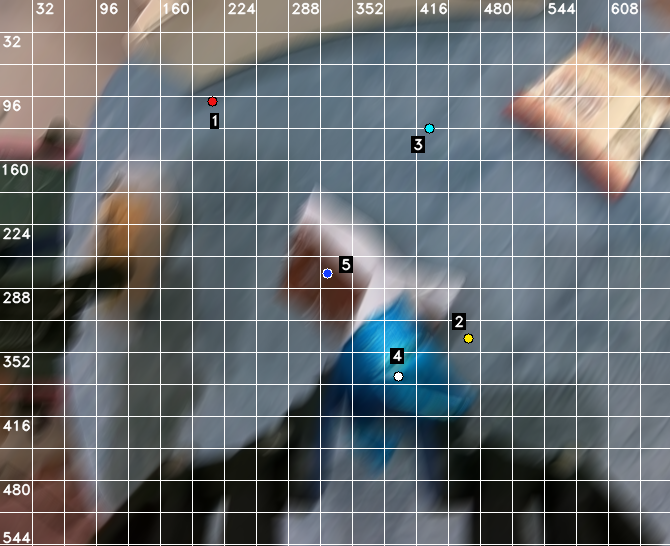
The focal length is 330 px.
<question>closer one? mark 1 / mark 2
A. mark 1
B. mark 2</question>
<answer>B</answer>
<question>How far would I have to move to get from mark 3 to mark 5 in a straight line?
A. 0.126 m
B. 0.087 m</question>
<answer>B</answer>
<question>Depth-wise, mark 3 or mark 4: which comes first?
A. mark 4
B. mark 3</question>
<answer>A</answer>
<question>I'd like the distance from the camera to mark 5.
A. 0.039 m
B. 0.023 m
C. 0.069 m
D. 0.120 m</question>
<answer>D</answer>
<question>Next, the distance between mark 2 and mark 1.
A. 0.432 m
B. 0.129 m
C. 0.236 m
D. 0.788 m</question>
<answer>C</answer>
